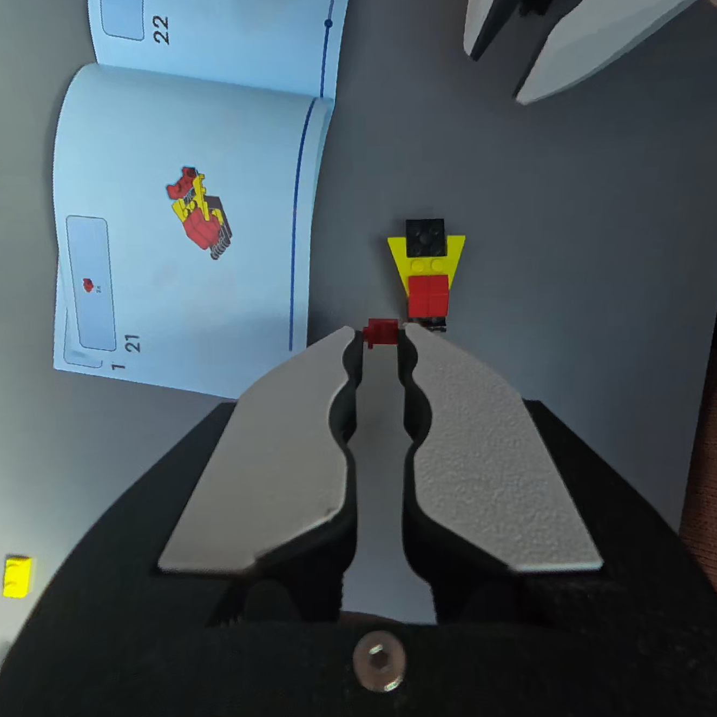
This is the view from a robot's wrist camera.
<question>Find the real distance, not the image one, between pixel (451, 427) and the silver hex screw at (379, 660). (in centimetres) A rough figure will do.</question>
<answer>4 centimetres or so.</answer>
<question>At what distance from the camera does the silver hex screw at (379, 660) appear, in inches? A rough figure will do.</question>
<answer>Close to 2 inches.</answer>
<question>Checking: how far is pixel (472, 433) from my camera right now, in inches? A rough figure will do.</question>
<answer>3 inches or so.</answer>
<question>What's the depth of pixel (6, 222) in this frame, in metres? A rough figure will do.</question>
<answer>Roughly 0.20 metres.</answer>
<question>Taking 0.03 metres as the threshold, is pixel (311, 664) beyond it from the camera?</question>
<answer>Yes.</answer>
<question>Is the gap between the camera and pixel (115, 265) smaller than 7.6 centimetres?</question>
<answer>No.</answer>
